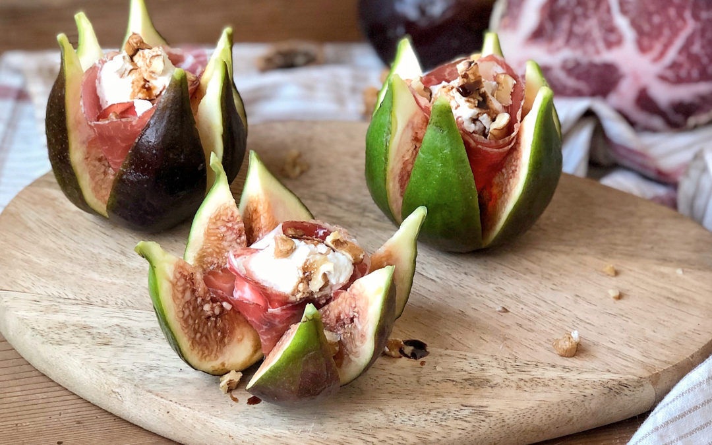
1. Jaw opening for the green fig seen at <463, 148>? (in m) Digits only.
0.048
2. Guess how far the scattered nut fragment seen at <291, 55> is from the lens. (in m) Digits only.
0.432
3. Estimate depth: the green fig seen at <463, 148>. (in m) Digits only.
0.265
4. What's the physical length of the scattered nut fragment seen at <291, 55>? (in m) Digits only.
0.025
